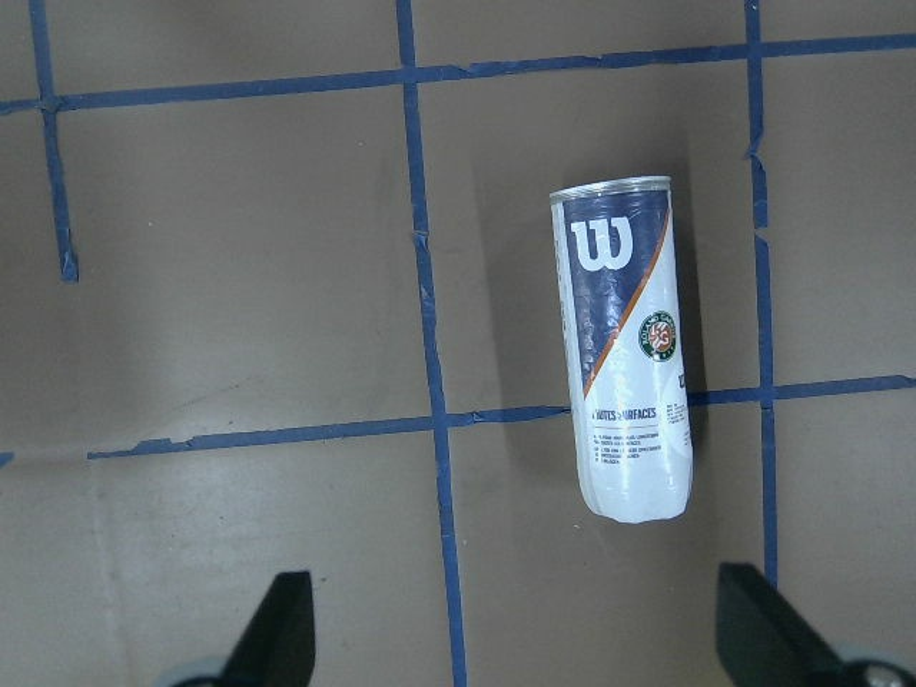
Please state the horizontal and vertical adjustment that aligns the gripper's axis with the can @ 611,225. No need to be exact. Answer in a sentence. The gripper should go 8 cm to the right and 11 cm up.
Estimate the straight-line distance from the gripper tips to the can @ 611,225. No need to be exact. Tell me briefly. About 28 cm from the can @ 611,225.
